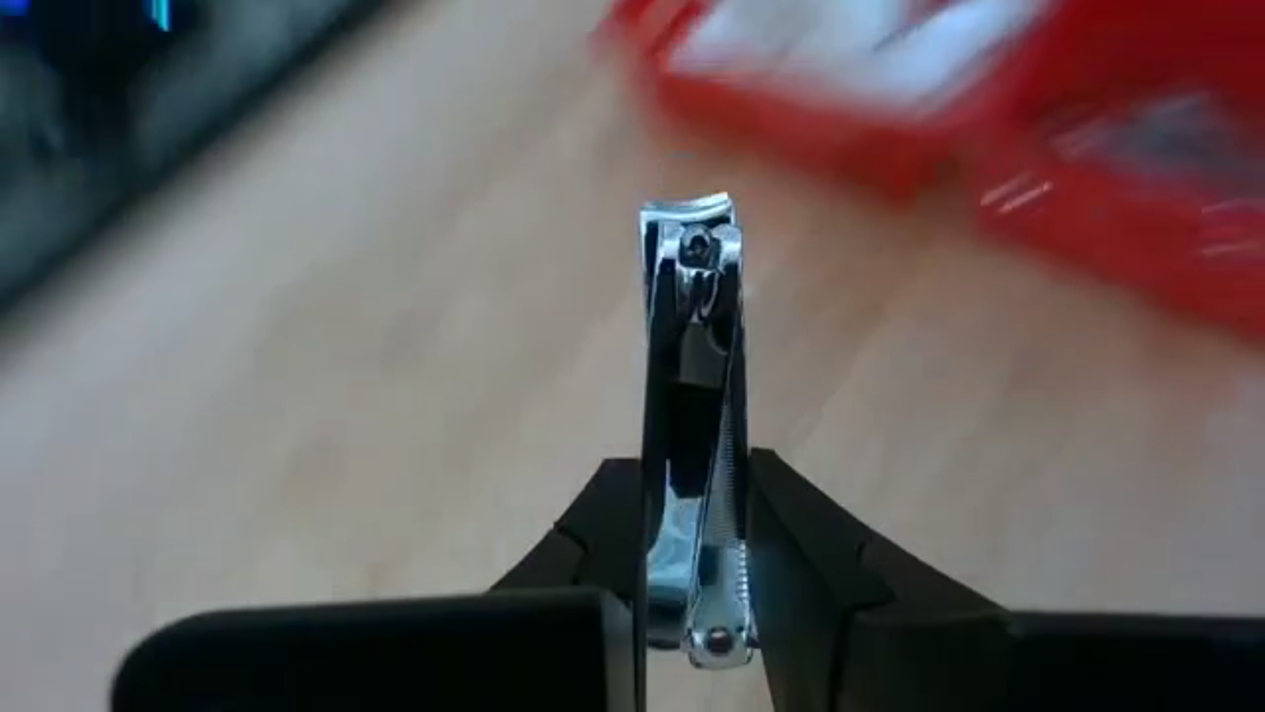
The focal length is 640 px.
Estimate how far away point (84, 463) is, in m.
0.262
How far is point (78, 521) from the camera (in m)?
0.250
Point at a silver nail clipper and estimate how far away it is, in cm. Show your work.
Pixel: (692, 234)
Opposite edges: (688, 203), (703, 668)
Apparent size = √((703 - 688)² + (668 - 203)²) = 465 px
Actual size ≈ 7.2 cm
Distance = focal length · actual size / apparent size = 640 · 7.2 / 465 = 9.9 cm
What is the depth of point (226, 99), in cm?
34.7
